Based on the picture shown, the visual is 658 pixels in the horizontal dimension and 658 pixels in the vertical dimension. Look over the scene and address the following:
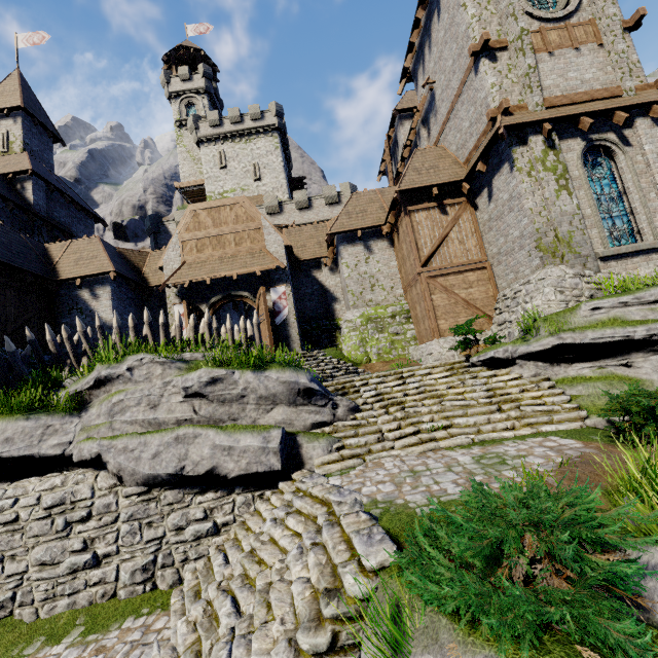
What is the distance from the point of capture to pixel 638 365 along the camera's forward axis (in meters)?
8.80

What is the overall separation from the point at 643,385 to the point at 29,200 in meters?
31.5

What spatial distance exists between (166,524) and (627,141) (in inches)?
731

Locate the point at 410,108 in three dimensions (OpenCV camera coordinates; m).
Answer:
(5.33, -14.39, 21.47)

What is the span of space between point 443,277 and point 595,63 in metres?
9.24

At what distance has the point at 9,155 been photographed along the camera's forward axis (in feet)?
75.9

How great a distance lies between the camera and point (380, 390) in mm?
10641

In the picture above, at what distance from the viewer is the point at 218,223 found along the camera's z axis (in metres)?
17.6

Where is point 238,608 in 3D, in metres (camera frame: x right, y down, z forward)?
(-1.43, 4.38, 5.16)

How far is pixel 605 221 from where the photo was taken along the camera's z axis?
452 inches

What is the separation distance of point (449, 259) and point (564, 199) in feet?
14.2

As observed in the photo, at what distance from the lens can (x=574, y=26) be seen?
40.4 ft

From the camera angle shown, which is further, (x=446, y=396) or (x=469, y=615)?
(x=446, y=396)

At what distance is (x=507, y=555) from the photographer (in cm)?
288

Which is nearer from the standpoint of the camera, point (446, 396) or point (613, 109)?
point (446, 396)

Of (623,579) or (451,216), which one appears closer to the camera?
(623,579)

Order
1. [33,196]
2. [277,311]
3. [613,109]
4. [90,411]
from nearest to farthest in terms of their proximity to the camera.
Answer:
[90,411], [613,109], [277,311], [33,196]

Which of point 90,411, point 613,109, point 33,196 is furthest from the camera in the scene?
point 33,196

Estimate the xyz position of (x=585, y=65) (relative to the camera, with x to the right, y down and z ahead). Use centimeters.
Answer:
(942, -969, 1209)

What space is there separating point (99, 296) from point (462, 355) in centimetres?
1775

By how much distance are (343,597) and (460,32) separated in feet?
61.3

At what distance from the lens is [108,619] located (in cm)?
669

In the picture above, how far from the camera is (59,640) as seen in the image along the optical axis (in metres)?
6.37
